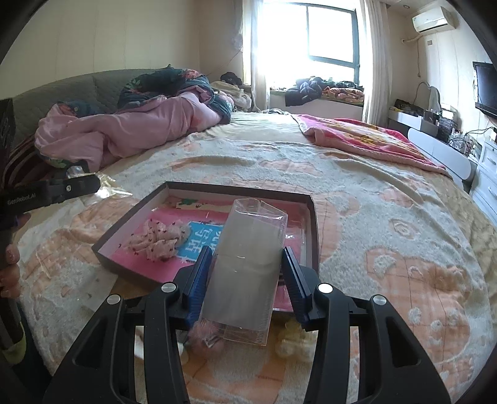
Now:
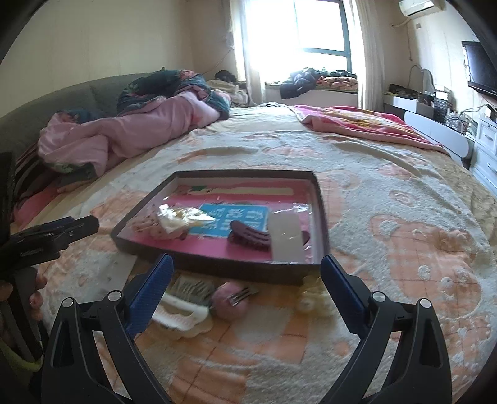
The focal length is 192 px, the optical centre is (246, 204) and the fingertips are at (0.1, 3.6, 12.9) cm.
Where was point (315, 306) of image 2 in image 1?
[294, 352]
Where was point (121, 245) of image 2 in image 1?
[102, 261]
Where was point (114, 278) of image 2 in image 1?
[94, 296]
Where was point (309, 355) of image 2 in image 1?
[282, 400]
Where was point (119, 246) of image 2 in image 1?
[100, 260]
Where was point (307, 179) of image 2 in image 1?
[303, 203]
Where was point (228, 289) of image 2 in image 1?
[204, 330]
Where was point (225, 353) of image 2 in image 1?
[199, 388]
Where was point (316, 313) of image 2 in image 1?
[295, 358]
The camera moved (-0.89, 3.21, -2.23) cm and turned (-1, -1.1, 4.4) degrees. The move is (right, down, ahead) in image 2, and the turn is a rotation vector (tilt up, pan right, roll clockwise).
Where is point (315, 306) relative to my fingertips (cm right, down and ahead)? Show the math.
Match in image 1: (294, 352)
Lens distortion: too large to triangulate
Estimated depth ≈ 15.4 cm
Right of the camera ≈ 6.5 cm
Down from the camera ≈ 9.7 cm
Offset = (right, down, depth) - fingertips = (6.5, 9.7, 15.4) - (0.1, 3.6, 12.9) = (6.4, 6.1, 2.5) cm
Between the fingers? no
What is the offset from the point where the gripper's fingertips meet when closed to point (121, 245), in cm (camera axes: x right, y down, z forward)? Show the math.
Match in image 1: (102, 261)
Lens distortion: too large to triangulate
Estimated depth ≈ 23.4 cm
Right of the camera ≈ -18.5 cm
Down from the camera ≈ 6.1 cm
Offset = (right, down, depth) - fingertips = (-18.5, 6.1, 23.4) - (0.1, 3.6, 12.9) = (-18.6, 2.5, 10.5) cm
Between the fingers? no
